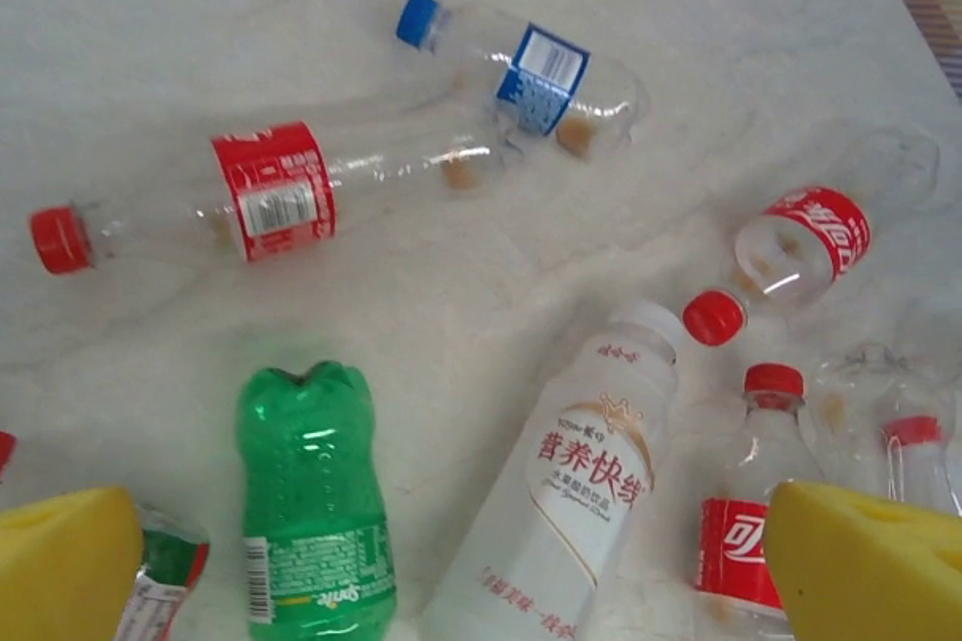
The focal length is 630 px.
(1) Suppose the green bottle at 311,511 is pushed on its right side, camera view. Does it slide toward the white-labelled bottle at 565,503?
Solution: No
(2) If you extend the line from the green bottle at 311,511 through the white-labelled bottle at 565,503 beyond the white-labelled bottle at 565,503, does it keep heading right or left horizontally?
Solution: Right
